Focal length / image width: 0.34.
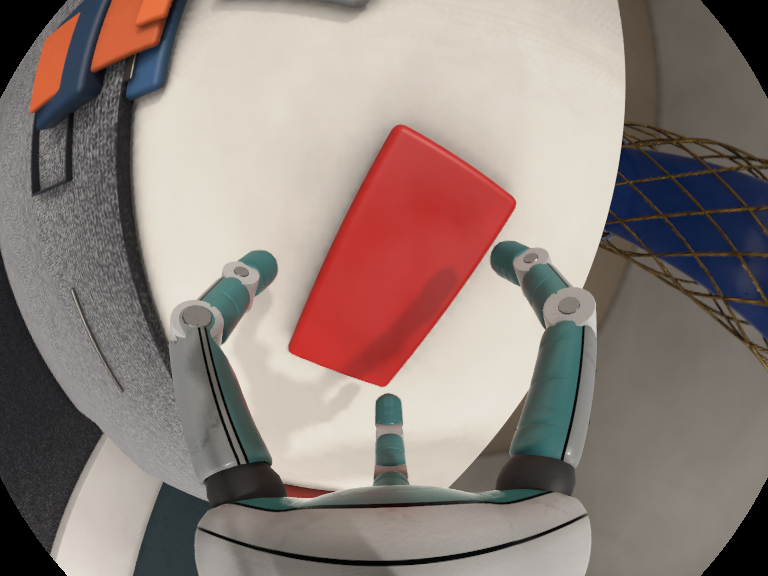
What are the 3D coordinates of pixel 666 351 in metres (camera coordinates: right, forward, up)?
(1.376, 0.679, -0.309)

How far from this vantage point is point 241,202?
0.497ft

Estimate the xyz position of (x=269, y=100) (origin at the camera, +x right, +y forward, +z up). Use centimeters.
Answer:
(-7.2, 12.1, 11.8)

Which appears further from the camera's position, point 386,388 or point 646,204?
point 646,204

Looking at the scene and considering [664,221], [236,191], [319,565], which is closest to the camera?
[319,565]

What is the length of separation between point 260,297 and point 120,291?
0.527 feet

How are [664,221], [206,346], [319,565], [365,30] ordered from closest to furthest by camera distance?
[319,565] → [206,346] → [365,30] → [664,221]

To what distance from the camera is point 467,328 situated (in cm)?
20.5

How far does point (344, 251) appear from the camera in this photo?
15.1 centimetres

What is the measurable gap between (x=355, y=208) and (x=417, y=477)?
433 millimetres

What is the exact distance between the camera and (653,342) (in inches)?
30.45

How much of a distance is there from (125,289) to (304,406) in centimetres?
22.2

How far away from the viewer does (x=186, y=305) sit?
6.4 cm

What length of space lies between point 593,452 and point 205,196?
1.96 m

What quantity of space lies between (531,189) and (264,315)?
0.23 meters

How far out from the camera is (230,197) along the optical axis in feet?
0.49

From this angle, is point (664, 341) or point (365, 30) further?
point (664, 341)

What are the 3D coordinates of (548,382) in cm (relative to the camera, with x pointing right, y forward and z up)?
(4.0, 5.1, -2.3)

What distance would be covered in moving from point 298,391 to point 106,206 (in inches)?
10.15

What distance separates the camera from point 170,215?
0.15 m

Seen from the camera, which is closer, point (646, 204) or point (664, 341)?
point (646, 204)

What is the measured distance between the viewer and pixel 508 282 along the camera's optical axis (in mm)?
187

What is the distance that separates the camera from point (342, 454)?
0.30 metres
